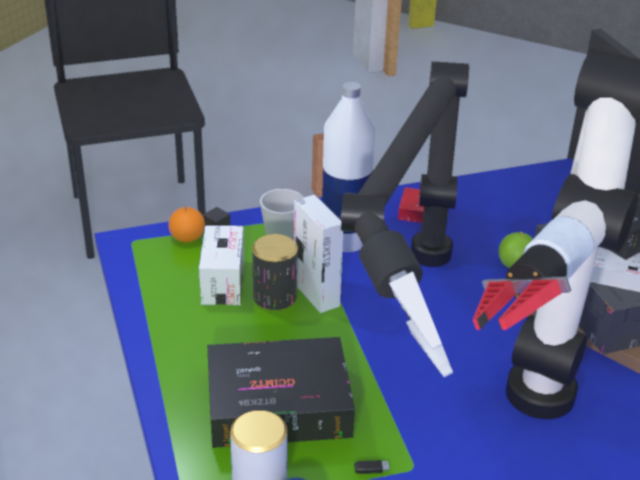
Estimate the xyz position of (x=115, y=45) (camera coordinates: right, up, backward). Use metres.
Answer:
(-0.683, 0.649, -3.387)

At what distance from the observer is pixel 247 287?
1743mm

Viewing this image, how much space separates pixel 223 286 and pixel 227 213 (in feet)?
0.726

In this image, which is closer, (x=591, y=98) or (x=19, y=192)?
(x=591, y=98)

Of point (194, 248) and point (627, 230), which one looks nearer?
point (627, 230)

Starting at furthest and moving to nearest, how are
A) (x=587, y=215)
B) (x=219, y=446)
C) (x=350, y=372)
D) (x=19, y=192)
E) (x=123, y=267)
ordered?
1. (x=19, y=192)
2. (x=123, y=267)
3. (x=350, y=372)
4. (x=219, y=446)
5. (x=587, y=215)

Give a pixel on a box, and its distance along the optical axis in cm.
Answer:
[222, 265], 166.5 cm

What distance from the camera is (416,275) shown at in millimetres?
1399

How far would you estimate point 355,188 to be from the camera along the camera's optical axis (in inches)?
69.19

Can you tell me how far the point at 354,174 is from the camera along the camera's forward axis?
1740mm

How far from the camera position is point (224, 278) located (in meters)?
1.670

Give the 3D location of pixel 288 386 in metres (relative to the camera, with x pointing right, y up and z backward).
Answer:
(-0.045, -0.211, -1.464)

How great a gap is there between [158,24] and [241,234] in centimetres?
184.5

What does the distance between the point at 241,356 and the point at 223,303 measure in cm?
20.4

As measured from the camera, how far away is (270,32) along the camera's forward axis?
487.0 cm

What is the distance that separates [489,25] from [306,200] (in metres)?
3.502

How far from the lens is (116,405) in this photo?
110.97 inches

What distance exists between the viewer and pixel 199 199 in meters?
3.365
